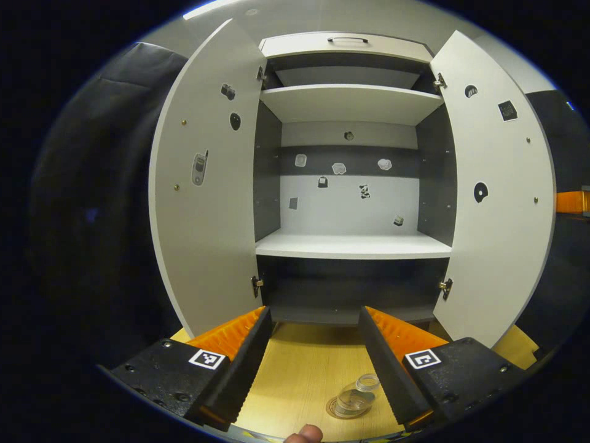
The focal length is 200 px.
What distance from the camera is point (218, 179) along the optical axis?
29.6 cm

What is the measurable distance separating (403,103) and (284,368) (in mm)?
864

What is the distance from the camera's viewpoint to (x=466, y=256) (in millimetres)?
266

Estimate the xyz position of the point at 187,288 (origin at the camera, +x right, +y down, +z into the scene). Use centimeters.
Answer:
(-14.7, 9.9, 22.2)

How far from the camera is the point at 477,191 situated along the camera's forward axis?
0.782ft

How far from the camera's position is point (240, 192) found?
1.204 ft

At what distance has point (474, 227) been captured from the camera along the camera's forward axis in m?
0.248

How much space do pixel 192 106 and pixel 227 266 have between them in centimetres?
29.5

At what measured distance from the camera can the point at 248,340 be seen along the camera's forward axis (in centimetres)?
9.4

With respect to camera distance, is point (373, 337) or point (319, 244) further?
point (319, 244)

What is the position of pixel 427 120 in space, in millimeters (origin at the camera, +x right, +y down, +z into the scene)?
(408, -370, 440)

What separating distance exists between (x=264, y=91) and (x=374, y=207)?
536 mm

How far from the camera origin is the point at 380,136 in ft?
1.913

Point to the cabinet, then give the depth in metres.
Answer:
[352,184], 0.625 metres

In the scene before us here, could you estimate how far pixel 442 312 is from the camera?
0.999 ft

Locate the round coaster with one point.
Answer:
[331, 408]

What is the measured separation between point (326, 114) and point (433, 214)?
0.498 meters

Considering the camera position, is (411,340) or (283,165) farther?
(283,165)

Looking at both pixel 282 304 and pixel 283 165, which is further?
pixel 283 165
